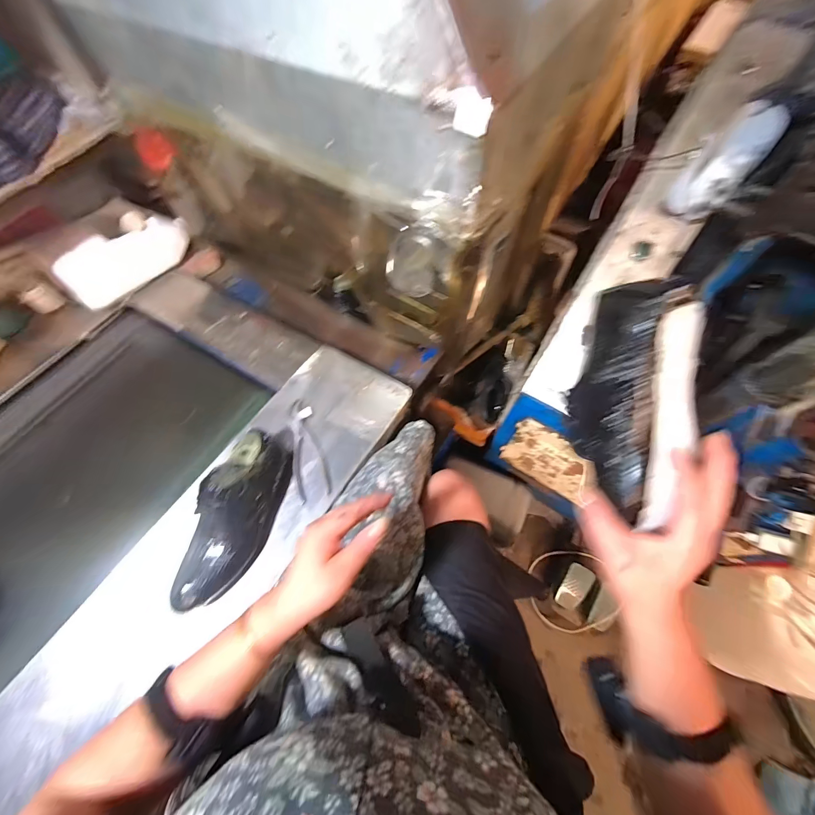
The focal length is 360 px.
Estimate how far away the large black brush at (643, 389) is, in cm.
32.2
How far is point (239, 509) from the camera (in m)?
0.496
